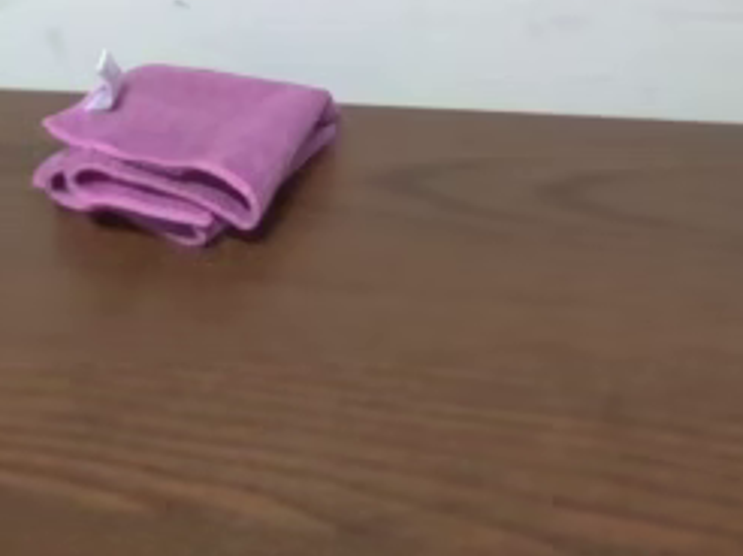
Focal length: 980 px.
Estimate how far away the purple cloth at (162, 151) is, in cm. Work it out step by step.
Real size ≈ 11.6 cm
Edge pixels: (53, 134), (292, 172)
Apparent size = √((292 - 53)² + (172 - 134)²) = 242 px
Depth = focal length × real size / apparent size = 980 × 11.6 / 242 = 47.0 cm
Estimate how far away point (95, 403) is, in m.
0.377
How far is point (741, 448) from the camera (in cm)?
35.0
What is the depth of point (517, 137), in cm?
56.7
